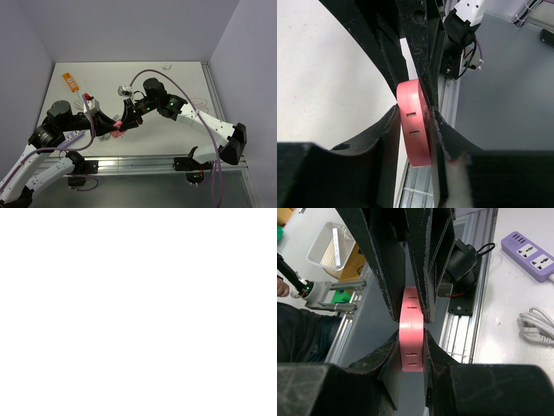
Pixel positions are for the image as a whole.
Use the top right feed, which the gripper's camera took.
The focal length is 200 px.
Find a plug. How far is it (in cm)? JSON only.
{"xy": [415, 126], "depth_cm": 13.6}
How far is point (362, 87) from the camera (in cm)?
50.3
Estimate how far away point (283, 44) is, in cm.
51.1
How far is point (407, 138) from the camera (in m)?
0.14
